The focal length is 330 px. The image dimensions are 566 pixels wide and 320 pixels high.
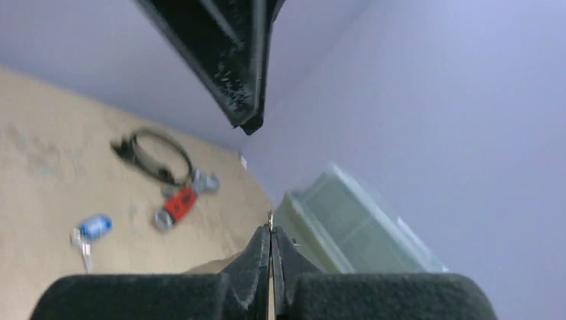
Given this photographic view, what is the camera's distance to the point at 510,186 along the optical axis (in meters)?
0.64

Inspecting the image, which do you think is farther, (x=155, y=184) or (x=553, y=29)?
(x=553, y=29)

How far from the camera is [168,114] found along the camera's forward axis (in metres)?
0.78

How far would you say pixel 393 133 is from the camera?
0.78 metres

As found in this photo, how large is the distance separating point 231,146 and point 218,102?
0.84m

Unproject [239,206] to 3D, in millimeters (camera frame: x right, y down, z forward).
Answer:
(-97, 102, 737)

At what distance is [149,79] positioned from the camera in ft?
2.27

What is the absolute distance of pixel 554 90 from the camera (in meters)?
0.64

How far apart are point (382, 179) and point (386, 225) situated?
0.749 ft

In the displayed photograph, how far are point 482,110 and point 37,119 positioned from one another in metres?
0.81

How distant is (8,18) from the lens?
49.6 cm

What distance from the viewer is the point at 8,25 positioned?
19.75 inches

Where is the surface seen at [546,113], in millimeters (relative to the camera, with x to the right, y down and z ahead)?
(499, -89, 636)

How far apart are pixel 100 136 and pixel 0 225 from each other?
0.862 ft

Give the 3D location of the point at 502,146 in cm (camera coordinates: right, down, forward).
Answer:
(43.4, -2.6, 66.3)

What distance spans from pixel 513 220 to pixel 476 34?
404 mm

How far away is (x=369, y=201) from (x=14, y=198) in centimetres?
50.9

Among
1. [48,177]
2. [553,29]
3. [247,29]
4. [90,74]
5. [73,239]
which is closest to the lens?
[247,29]

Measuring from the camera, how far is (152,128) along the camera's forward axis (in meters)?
0.71

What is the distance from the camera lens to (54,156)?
1.456 feet

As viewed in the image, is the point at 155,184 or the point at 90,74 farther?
the point at 90,74

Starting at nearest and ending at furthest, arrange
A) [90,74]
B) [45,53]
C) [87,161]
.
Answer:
[87,161]
[45,53]
[90,74]
